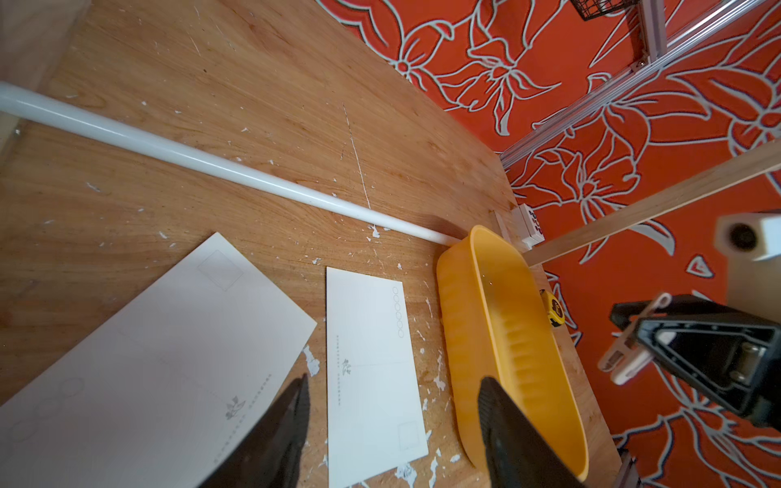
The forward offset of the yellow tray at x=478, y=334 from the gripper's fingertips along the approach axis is 134 mm.
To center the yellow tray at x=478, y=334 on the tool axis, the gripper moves 81 mm right and 111 mm down.
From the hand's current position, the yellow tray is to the right.
